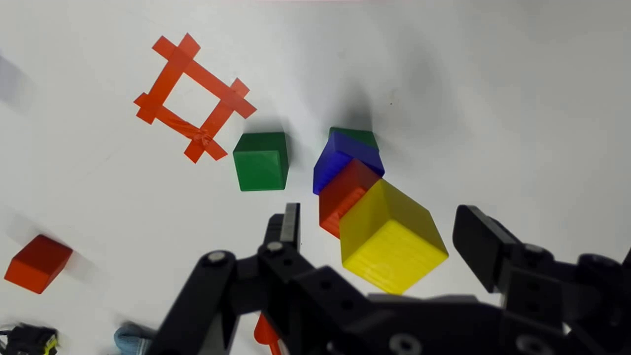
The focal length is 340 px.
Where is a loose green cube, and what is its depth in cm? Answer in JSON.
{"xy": [261, 165], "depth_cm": 35.3}
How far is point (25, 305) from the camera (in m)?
0.56
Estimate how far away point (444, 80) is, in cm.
35.3
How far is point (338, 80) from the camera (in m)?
0.36
